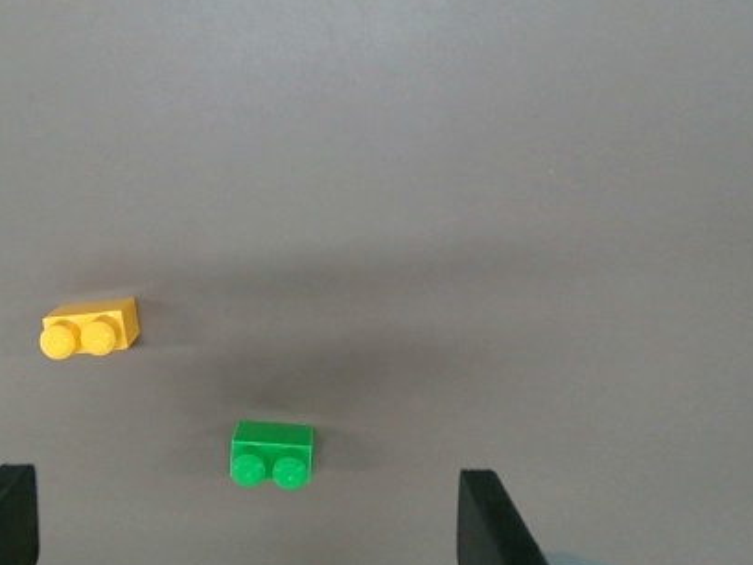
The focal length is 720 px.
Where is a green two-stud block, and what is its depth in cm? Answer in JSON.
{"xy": [267, 449], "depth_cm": 54.6}
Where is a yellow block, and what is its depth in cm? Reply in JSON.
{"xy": [89, 326], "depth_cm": 52.4}
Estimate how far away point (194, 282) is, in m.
0.57
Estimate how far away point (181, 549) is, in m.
0.60
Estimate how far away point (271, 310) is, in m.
0.57
